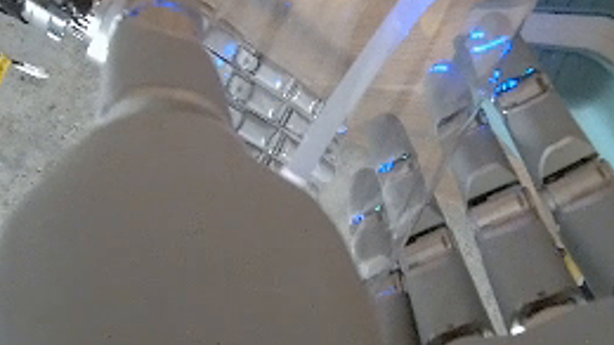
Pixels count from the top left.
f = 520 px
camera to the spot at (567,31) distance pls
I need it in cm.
18.0 centimeters
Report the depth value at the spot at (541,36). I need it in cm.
18.7 centimeters
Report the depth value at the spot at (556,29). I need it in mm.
183 millimeters
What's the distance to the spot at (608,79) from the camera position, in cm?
17.3 centimeters
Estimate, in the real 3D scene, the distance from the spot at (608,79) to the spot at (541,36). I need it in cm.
2.8 centimeters
